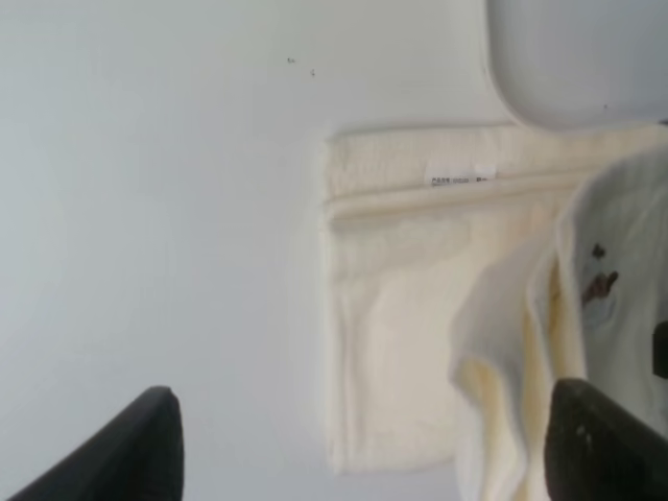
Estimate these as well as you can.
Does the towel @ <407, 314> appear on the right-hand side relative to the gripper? Yes
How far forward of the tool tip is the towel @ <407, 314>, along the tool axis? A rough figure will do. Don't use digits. One hundred twenty-four millimetres
